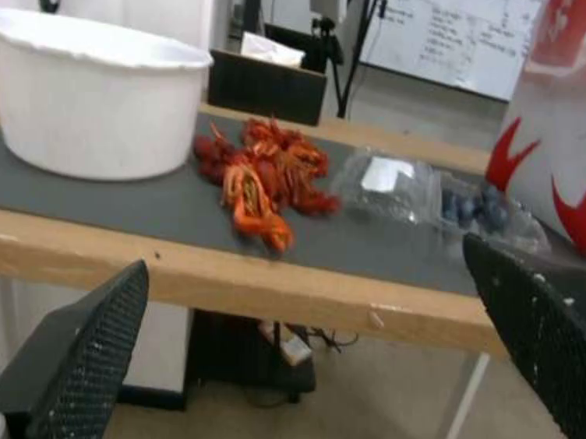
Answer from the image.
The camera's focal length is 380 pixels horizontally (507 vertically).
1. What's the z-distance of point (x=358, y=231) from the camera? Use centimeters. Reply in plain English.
The camera sees point (x=358, y=231) at a depth of 38.9 cm.
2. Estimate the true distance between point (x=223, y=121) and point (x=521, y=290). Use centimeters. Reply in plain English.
From point (x=223, y=121) to point (x=521, y=290) it is 58.1 cm.
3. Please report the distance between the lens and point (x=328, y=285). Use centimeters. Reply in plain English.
From the lens, point (x=328, y=285) is about 29.6 cm away.
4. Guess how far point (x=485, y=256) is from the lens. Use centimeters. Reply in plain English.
The camera is separated from point (x=485, y=256) by 11.1 cm.
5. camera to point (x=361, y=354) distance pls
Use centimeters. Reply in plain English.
Point (x=361, y=354) is at a depth of 154.1 cm.
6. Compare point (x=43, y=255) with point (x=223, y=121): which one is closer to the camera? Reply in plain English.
For point (x=43, y=255) versus point (x=223, y=121), closer to the camera is point (x=43, y=255).
